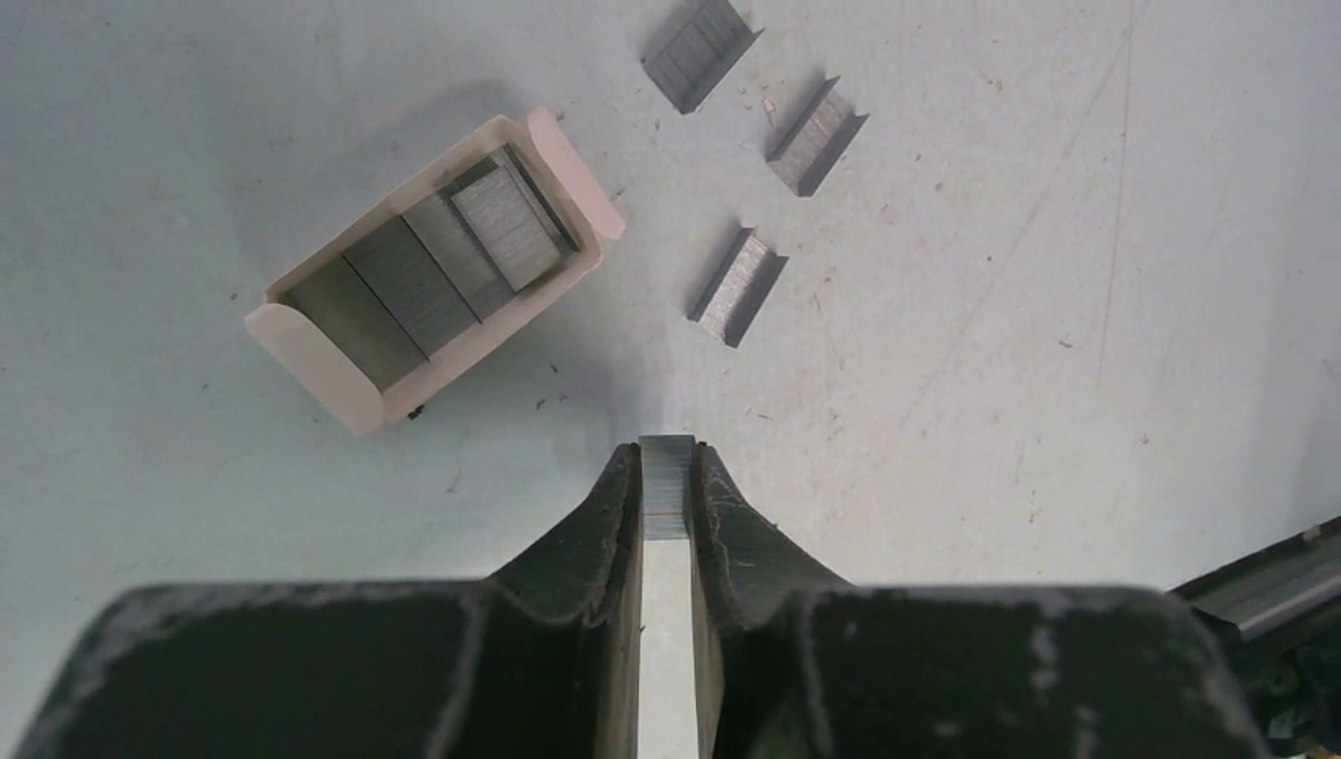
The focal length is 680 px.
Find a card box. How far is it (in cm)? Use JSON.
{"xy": [427, 271], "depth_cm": 13.1}
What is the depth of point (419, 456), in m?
0.145
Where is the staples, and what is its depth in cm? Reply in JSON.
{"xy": [737, 285], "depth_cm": 16.7}
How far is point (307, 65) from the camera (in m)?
0.123
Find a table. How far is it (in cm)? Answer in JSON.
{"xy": [1028, 237], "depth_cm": 20.4}
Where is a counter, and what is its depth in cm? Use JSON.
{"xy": [1028, 317], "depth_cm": 21.0}
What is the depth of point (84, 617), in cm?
12.6
